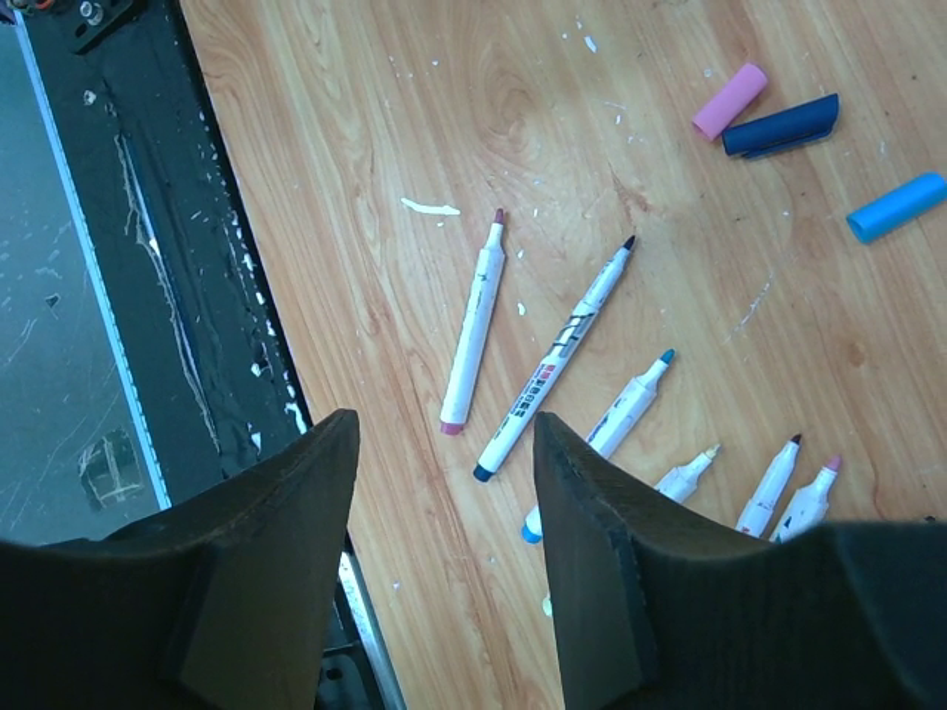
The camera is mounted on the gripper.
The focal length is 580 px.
Prompt: Align with the light blue cap at column 895, row 207: left or right?
Response: Easy: right.

Prompt: The pen at column 580, row 321: nearer than 7 centimeters to the end effector's fingertips?
Response: nope

Prompt: teleop check: sideways distance from claw to the purple cap at column 747, row 82?
Response: It comes to 11.9 centimeters to the right.

Prompt: How far forward must the end effector still travel before its fingertips come level with the purple cap at column 747, row 82?
Response: 15.0 centimeters forward.

Prompt: From the tips of the fingers, how far forward along the approach axis is the light blue cap at column 895, row 207?
Response: 9.8 centimeters along the approach axis.

